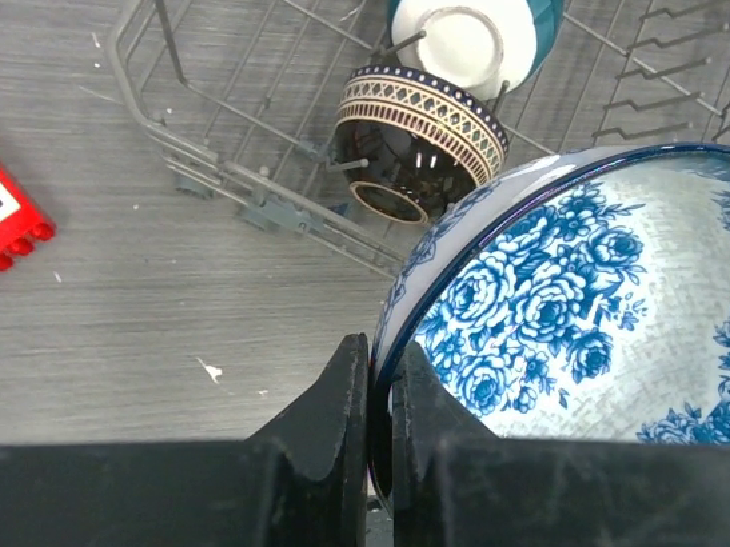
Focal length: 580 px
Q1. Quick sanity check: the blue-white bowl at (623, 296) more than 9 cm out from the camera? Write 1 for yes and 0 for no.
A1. 1

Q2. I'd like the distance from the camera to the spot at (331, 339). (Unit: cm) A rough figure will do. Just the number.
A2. 44

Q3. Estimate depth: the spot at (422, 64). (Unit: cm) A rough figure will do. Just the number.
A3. 37

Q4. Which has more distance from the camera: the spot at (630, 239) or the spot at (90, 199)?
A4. spot at (90, 199)

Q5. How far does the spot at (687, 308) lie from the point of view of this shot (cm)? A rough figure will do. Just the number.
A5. 17

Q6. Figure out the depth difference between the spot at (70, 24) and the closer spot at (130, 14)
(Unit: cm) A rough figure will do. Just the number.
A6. 14

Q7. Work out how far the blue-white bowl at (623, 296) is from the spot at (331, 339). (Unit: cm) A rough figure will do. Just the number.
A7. 28

